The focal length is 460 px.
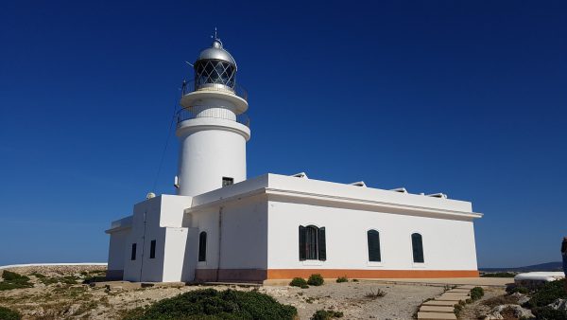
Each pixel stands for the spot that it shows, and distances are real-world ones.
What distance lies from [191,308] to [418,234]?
47.7ft

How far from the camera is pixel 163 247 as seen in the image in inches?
762

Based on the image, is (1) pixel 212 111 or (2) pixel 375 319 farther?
(1) pixel 212 111

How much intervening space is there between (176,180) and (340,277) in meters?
9.66

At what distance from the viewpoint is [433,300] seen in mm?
12133

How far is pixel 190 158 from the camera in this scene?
22516 millimetres

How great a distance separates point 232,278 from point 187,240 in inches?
124

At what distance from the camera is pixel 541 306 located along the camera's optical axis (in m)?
10.3

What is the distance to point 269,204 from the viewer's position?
675 inches

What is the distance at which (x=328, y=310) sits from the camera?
11328 mm

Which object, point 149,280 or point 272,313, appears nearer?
point 272,313

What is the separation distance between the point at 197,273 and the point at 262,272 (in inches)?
168

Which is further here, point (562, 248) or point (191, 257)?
point (191, 257)

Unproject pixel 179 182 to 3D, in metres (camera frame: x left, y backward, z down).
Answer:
(5.14, -22.70, 1.09)

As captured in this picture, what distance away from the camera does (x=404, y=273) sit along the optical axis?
20.6m

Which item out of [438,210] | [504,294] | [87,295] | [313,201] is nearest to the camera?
[504,294]

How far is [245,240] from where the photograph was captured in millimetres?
17859

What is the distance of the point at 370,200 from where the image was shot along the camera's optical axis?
2023 cm

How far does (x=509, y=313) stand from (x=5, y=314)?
1253cm

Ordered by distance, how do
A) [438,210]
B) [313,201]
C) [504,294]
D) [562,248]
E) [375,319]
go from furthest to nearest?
[438,210], [313,201], [504,294], [375,319], [562,248]

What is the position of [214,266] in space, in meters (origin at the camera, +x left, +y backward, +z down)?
(2.83, -19.05, 4.39)

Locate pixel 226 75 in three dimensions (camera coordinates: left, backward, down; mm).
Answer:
(2945, -23766, -4357)

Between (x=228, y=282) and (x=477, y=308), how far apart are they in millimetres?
9367
